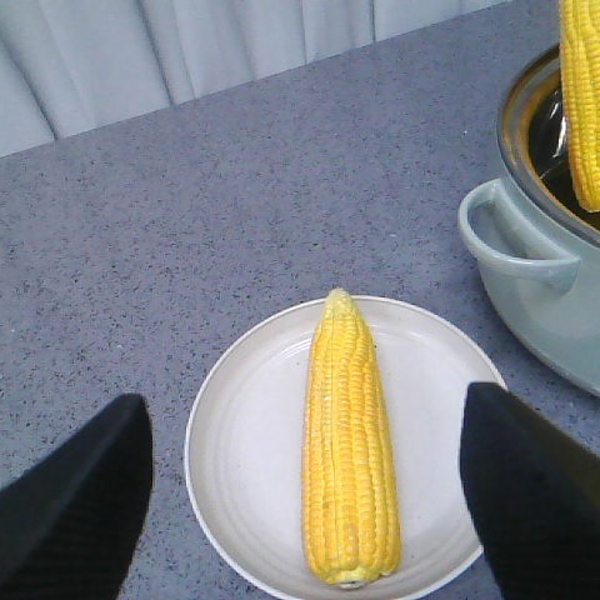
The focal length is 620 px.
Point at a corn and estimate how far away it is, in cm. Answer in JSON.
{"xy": [350, 518], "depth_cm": 31.0}
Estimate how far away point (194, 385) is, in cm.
43.7
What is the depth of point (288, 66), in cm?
70.5
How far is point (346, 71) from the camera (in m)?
0.683
